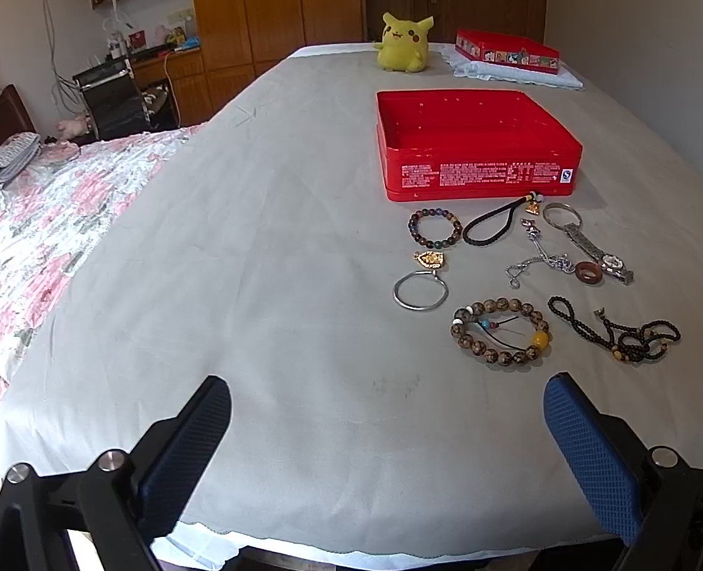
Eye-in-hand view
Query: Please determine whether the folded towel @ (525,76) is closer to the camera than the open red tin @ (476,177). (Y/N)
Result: N.
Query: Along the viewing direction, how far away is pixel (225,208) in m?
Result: 0.467m.
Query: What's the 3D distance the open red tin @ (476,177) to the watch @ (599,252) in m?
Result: 0.165m.
